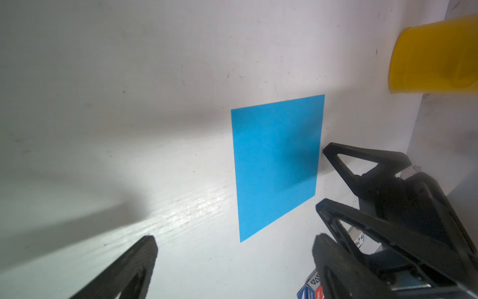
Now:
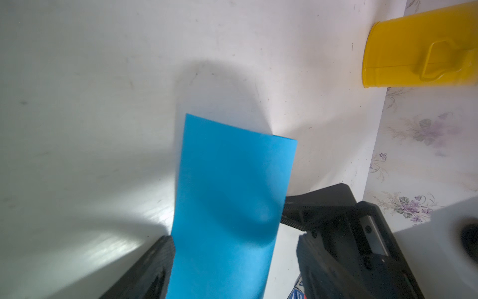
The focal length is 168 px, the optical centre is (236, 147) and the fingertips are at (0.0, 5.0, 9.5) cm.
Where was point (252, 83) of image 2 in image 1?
[272, 85]
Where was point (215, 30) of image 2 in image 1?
[244, 44]
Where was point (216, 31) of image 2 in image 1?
[245, 44]
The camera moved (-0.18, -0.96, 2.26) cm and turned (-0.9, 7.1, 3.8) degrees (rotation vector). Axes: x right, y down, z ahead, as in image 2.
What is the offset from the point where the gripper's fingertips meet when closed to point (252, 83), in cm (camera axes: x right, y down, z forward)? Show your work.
In image 1: (272, 85)
Lens distortion: small
Corrected for the turn = (272, 85) rotated by (0.9, -7.1, -3.8) degrees = (247, 82)
Parallax in x = 247 - 252 = -5 px, too small to triangulate
Estimated depth ≈ 10.5 cm
Right of the camera ≈ 1.0 cm
Down from the camera ≈ -3.8 cm
From the fingertips = (right, down, depth) - fingertips = (1.0, -3.8, 10.5) - (0.0, 5.0, 9.5) = (1.0, -8.8, 1.0) cm
Between the fingers? no
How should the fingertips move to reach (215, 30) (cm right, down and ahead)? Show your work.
In image 1: (244, 44)
Lens distortion: small
Corrected for the turn = (244, 44) rotated by (0.9, -7.1, -3.8) degrees = (216, 40)
Parallax in y = 40 - 30 = 10 px
Pixels from centre = 40 - 147 = -107 px
Depth = (focal length × move down - pixels from centre × move ahead) / parallax = (168 × (-0.96) - (-107) × 2.26) / 10 = (-161.28 - (-241.82)) / 10 = 80.54 / 10 = 8.1 cm
Right of the camera ≈ -1.0 cm
Down from the camera ≈ -5.3 cm
From the fingertips = (right, down, depth) - fingertips = (-1.0, -5.3, 8.1) - (0.0, 5.0, 9.5) = (-1.0, -10.3, -1.4) cm
Between the fingers? no
